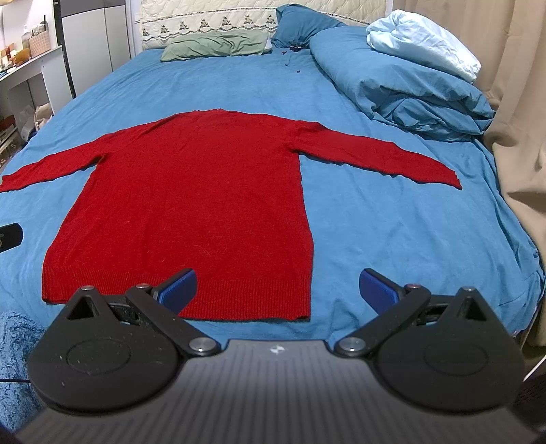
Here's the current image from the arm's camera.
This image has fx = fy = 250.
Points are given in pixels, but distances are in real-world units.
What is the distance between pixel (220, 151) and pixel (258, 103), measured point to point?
0.357 m

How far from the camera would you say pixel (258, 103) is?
0.770 m

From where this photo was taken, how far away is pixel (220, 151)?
0.504 m

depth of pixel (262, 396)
0.042 m

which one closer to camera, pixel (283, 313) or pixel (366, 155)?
Pixel (283, 313)

